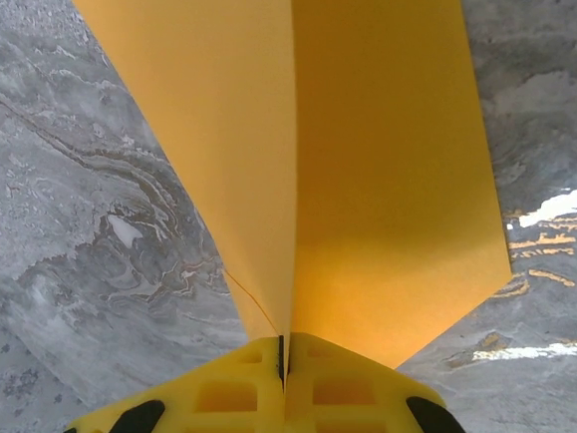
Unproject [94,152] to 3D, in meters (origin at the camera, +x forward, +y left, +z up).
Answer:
(0.152, 0.077, 0.026)

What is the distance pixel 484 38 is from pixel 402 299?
0.226 feet

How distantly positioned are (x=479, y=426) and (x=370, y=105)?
0.114 metres

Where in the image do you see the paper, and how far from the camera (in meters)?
(358, 168), 0.091 meters

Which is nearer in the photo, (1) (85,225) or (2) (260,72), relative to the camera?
(2) (260,72)

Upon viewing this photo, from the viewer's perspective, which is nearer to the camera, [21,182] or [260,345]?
[260,345]

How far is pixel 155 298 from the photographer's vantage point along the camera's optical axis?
0.206 m

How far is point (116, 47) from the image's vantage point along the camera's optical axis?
0.110 m

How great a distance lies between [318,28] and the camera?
0.077 m

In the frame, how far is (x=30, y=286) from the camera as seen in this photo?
333 millimetres

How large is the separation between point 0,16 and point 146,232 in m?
0.094

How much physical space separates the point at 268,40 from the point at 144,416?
0.076 meters

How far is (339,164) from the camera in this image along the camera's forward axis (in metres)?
0.093

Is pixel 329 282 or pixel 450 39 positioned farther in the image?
pixel 329 282

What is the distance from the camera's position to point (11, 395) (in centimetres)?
58.4

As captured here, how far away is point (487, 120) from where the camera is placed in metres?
0.074

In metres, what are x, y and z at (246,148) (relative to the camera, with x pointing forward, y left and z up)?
(0.107, 0.012, 0.019)

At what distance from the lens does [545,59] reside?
64 millimetres
